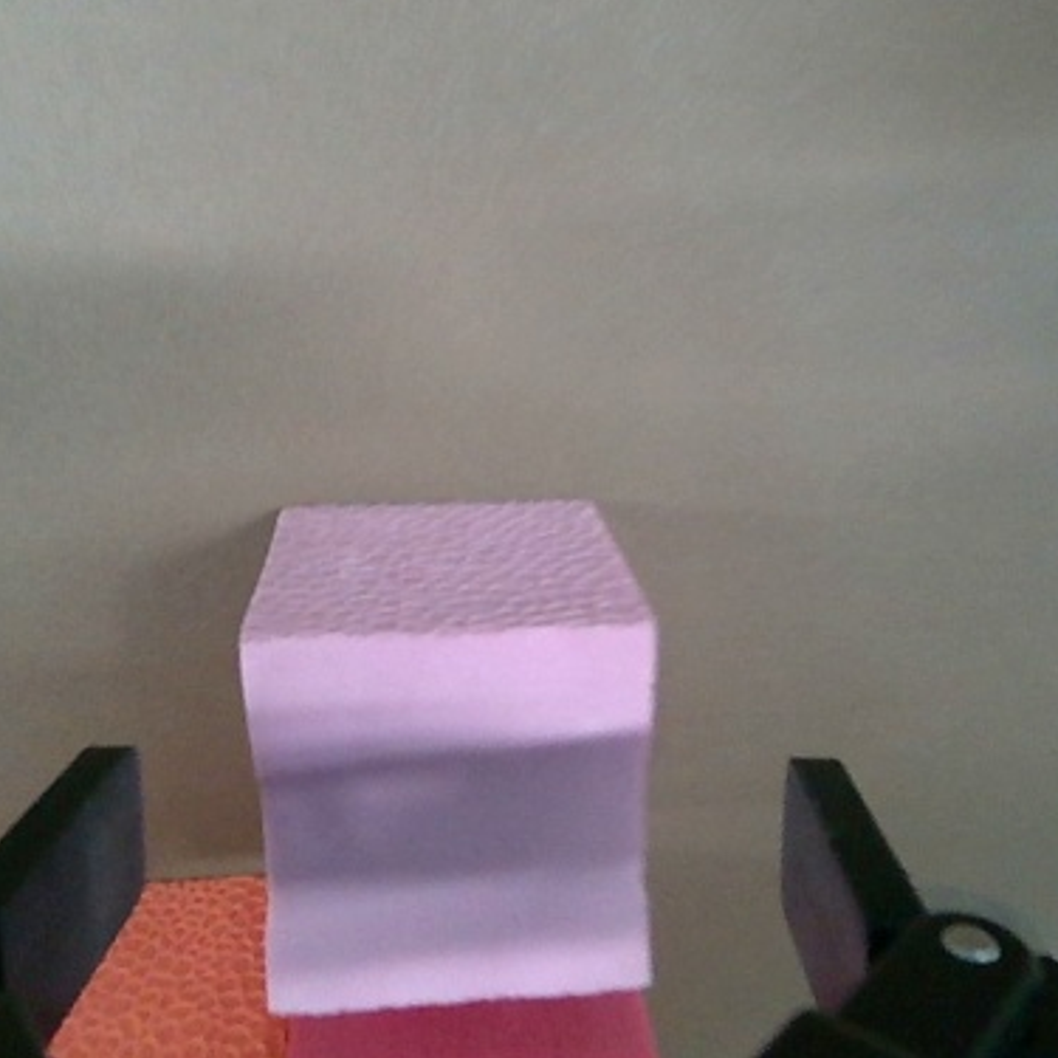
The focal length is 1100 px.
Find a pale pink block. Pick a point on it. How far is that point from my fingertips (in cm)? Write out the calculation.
Where the fingertips would meet: pixel (464, 812), depth ≈ 16.4 cm
Pale pink block: pixel (447, 740), depth ≈ 15.8 cm
Ahead = object depth - fingertip depth = 15.8 - 16.4 = -0.6 cm
Right of the fingertips ≈ -0.2 cm
Down from the fingertips ≈ -1.3 cm
Total distance = √(ahead² + right² + down²) = √((-0.6)² + (-0.2)² + (-1.3)²) = 1.4 cm
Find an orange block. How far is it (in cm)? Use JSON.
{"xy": [162, 994], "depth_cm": 19.3}
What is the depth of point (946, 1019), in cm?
9.3
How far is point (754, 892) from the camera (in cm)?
24.2
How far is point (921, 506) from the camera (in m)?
0.226
